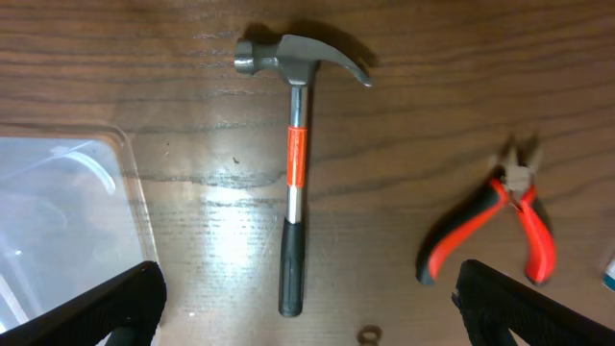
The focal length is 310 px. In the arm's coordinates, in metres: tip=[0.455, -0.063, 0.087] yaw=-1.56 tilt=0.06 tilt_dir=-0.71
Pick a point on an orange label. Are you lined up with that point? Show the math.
Orange label: at (298, 133)
Spot straight below the gripper: (299, 177)
Offset right in the image ≈ 0.000 m
Offset up in the image ≈ 0.026 m
Image right, in the arm's axes = (cos(yaw), sin(yaw)) = (cos(-1.56), sin(-1.56)) = (0.011, -1.000)
Image up, in the arm's axes = (-sin(yaw), cos(yaw)) = (1.000, 0.011)
Move = offset right × image right + offset up × image up = 0.000 × (0.011, -1.000) + 0.026 × (1.000, 0.011) = (0.026, 0.000) m
New position = tip + move = (0.455, -0.063) + (0.026, 0.000) = (0.481, -0.063) m
Distance to move = √(0.026² + 0.000²) = 0.026 m
Lined up (within 0.02 m)? 0.026 ≥ 0.02, so no
